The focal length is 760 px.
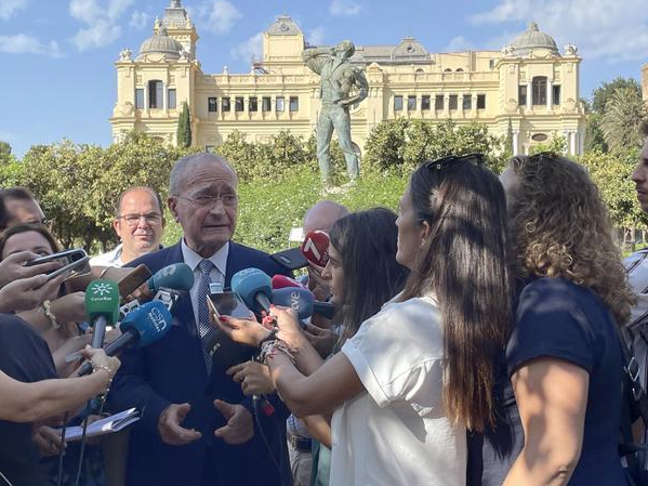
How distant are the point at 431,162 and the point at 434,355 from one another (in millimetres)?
600

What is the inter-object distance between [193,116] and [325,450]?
7410 cm

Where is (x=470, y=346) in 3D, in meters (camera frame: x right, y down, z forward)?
(0.40, 0.28, 2.06)

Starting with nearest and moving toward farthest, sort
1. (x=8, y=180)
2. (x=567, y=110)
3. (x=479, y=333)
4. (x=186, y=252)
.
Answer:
(x=479, y=333) → (x=186, y=252) → (x=8, y=180) → (x=567, y=110)

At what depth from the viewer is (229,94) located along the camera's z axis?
252ft

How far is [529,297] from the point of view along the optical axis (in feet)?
7.00

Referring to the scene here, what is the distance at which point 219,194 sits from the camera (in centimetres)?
361

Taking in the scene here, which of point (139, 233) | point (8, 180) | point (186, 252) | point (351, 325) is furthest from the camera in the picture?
point (8, 180)

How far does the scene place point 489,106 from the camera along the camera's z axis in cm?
7598

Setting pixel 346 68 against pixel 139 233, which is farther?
pixel 346 68

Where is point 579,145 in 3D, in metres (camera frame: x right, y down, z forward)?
(24.47, -9.33, 73.18)

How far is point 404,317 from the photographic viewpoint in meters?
2.14

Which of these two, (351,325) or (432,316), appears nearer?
(432,316)

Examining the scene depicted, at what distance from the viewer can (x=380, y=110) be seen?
241 ft

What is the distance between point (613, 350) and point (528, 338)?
10.9 inches

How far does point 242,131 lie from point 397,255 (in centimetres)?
7472

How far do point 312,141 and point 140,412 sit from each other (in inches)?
1968

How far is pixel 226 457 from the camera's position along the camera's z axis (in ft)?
10.6

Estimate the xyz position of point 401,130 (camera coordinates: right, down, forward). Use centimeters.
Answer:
(442, -639, 4327)

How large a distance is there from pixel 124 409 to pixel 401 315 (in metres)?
1.52

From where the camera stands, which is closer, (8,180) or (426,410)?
(426,410)

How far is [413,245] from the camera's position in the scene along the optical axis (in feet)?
7.65

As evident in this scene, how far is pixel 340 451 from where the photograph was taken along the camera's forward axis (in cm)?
228
